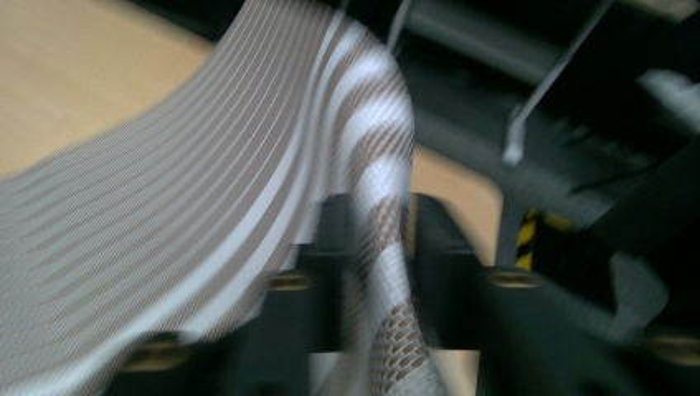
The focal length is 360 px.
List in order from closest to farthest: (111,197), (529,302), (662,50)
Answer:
(529,302), (111,197), (662,50)

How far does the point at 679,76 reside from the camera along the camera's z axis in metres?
1.568

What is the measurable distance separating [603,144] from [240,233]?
87.49 inches

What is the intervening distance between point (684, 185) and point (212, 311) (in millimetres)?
1226

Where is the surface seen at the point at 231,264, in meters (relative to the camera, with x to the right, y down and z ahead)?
(-0.078, 0.044, 0.240)

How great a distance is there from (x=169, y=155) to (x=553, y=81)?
1.995 meters

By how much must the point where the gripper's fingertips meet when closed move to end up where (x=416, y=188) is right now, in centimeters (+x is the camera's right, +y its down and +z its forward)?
(5.8, -1.8, 23.7)

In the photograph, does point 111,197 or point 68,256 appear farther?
point 111,197

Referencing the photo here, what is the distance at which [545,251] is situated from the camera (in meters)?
1.268

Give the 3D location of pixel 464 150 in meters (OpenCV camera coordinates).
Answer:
(0.508, -0.211, 1.564)

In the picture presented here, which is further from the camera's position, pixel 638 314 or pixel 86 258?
pixel 638 314

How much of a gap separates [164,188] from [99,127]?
0.090 metres

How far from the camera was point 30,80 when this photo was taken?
30.6 centimetres

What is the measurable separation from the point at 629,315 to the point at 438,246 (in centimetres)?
148.7

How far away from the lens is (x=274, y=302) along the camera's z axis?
2.48 inches

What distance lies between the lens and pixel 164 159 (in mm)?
283

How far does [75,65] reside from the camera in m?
0.333

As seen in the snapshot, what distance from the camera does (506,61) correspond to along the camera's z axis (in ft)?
5.700

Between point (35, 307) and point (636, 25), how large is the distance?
6.857 ft

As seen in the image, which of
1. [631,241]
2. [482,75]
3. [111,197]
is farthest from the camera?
[482,75]

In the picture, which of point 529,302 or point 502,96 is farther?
point 502,96

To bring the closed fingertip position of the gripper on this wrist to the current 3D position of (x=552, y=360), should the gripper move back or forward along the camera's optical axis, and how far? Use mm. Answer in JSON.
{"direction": "back", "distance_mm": 63}

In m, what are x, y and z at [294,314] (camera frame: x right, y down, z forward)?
(-0.009, 0.019, 0.060)

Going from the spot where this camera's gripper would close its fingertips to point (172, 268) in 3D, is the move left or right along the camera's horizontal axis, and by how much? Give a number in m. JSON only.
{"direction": "left", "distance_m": 0.122}

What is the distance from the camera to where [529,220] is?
4.468ft

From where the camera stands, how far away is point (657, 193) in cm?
101.1

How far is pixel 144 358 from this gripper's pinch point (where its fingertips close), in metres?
0.072
